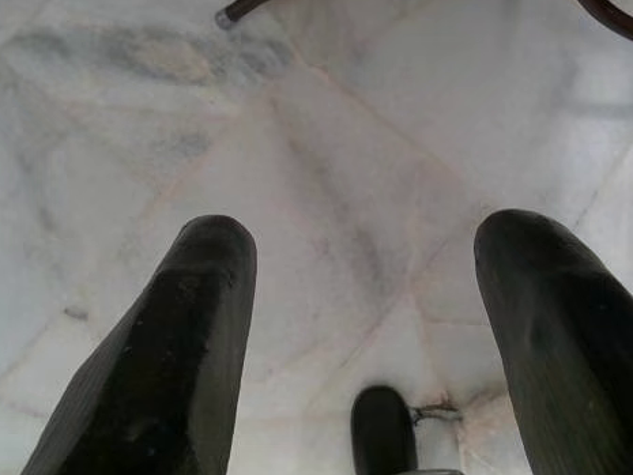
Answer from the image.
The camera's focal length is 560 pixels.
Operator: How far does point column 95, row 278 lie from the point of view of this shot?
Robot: 70.0 centimeters
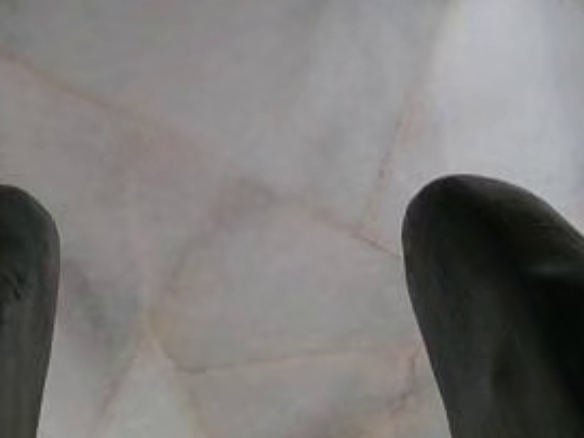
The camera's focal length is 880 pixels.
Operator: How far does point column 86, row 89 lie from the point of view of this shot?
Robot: 70.6 centimeters
